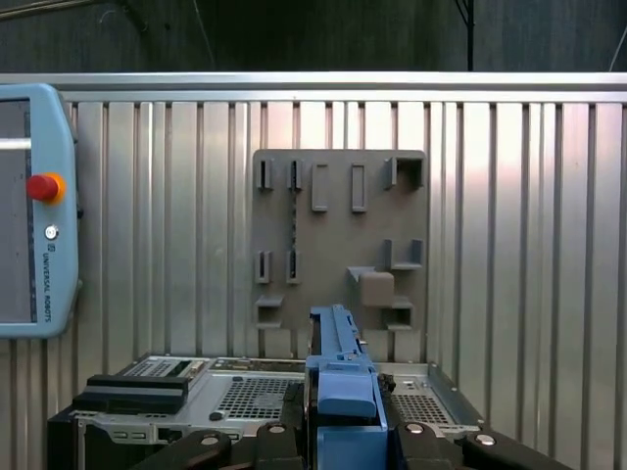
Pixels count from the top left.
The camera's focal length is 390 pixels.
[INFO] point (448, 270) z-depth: 47.0 centimeters
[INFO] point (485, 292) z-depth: 46.9 centimeters
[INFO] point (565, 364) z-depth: 46.7 centimeters
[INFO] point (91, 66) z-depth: 132.1 centimeters
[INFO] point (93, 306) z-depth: 48.2 centimeters
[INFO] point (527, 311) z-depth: 46.8 centimeters
